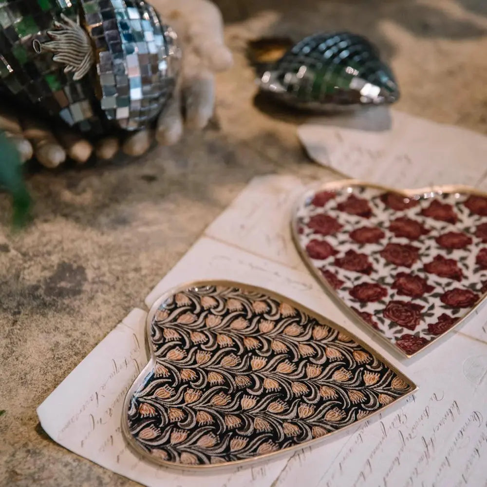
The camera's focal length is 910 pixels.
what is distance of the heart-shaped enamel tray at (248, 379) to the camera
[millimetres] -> Around 417 millimetres
